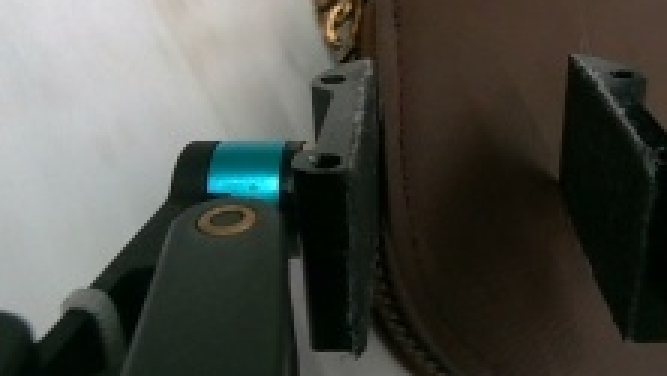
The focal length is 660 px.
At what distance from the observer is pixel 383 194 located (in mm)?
96

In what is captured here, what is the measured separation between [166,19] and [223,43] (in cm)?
1.2

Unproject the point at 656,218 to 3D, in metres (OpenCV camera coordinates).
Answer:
(0.036, 0.003, 0.069)

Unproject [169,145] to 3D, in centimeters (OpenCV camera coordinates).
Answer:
(-2.9, -0.8, 12.4)

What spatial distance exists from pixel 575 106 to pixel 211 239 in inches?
2.09

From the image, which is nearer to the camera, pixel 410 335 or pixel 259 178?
pixel 259 178

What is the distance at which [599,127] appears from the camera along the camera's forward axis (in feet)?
0.264

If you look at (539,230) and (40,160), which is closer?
(539,230)

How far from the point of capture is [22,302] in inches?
4.45

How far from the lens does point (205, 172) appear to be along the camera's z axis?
0.262 feet

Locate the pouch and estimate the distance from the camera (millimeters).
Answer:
[626,16], 108 millimeters

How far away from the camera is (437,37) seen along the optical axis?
0.101 metres

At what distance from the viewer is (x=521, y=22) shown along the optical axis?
104 mm

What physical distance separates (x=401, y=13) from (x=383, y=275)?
4.1 cm

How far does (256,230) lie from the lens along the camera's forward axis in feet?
0.223

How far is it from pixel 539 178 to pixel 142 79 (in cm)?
7.6

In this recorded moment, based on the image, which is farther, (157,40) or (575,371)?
(157,40)

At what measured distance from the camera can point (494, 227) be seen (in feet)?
0.310
